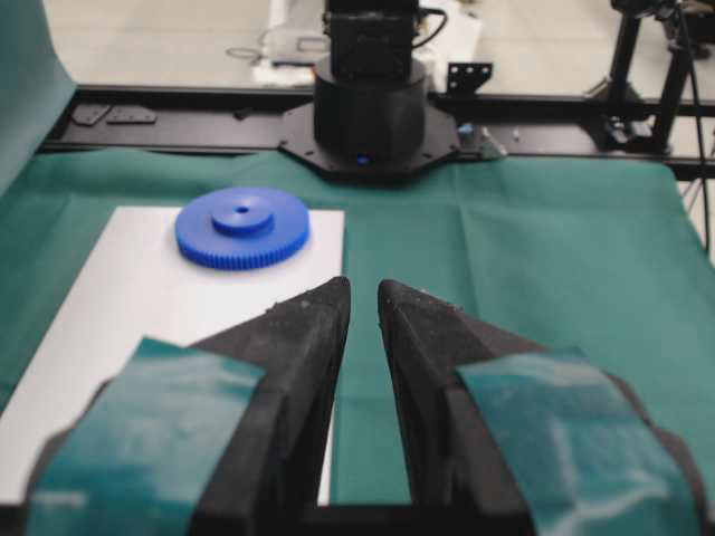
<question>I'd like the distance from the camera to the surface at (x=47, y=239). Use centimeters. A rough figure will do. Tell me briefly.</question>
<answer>Somewhere near 62 centimetres.</answer>
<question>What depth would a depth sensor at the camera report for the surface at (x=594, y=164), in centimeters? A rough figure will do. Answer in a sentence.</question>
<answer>The depth is 75 centimetres.</answer>
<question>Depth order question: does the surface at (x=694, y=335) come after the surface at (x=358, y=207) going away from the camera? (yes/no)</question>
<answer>No.</answer>
